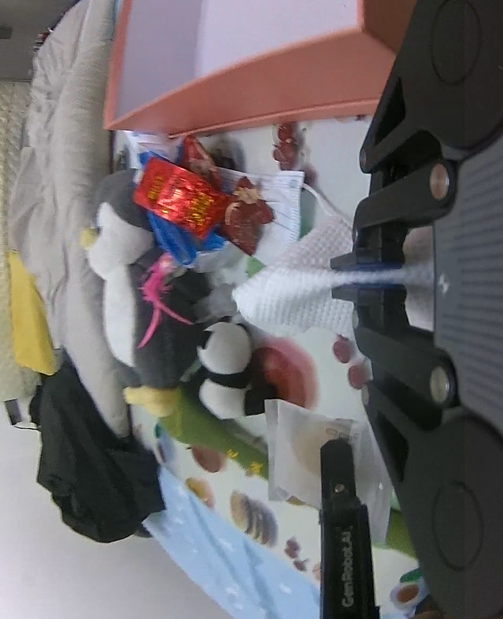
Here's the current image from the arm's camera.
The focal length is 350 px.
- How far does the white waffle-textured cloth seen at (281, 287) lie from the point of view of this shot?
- 15.9 centimetres
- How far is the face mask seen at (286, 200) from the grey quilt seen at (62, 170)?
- 55.7 centimetres
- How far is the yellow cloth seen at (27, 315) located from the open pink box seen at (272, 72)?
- 179.3 centimetres
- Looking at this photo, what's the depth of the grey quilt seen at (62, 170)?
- 60.7 centimetres
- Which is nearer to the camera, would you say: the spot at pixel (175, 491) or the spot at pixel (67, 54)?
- the spot at pixel (175, 491)
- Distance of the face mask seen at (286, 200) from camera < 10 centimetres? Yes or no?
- no
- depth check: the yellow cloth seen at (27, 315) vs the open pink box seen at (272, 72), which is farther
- the yellow cloth
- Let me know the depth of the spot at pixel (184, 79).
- 37.8 centimetres
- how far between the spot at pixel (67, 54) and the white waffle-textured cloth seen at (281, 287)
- 116.9 centimetres
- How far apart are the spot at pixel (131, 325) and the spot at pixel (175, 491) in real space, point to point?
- 44.8 centimetres
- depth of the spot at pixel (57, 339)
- 117.5 centimetres
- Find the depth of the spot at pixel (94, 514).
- 65.6 centimetres
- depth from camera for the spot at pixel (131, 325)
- 39.1 centimetres
